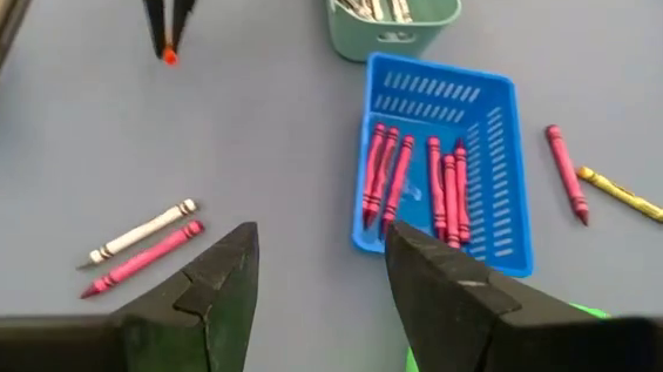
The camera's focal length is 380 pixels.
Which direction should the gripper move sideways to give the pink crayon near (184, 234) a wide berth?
right
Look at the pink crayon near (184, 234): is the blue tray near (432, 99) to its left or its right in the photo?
right
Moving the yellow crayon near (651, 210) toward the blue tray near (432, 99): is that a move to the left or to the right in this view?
left
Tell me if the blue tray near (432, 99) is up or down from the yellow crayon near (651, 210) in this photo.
up
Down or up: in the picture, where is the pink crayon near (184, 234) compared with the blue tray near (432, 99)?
down
